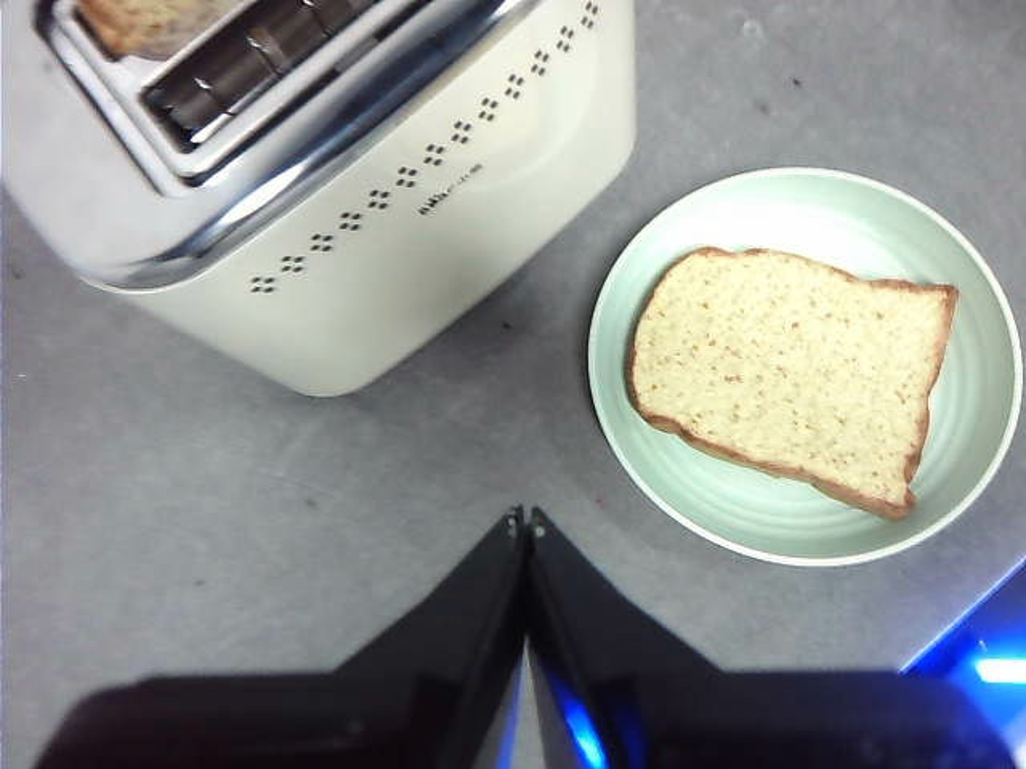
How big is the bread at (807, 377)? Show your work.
Actual size: about 14.2 cm
Edges: (633, 341), (927, 403)
Apparent size = sqrt((927 - 633)^2 + (403 - 341)^2) = 300 px
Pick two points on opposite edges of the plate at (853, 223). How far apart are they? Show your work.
Actual size: about 20.0 cm
Edges: (805, 169), (805, 564)
Apparent size = 564 - 169 = 395 px
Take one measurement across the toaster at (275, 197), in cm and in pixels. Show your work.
Actual size: about 24.6 cm
Edges: (16, 197), (592, 197)
Apparent size = 592 - 16 = 576 px
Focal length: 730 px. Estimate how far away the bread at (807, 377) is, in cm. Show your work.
Distance = focal length * actual size / apparent size = 730 * 14.2 / 300 = 34.6 cm
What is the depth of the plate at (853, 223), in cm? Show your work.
Distance = focal length * actual size / apparent size = 730 * 20.0 / 395 = 37.0 cm
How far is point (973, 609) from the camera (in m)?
0.34
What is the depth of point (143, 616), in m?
0.41
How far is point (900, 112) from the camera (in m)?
0.40
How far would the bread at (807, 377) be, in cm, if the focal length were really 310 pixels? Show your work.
Distance = focal length * actual size / apparent size = 310 * 14.2 / 300 = 14.7 cm
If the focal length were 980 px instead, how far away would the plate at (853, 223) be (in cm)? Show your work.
Distance = focal length * actual size / apparent size = 980 * 20.0 / 395 = 49.6 cm
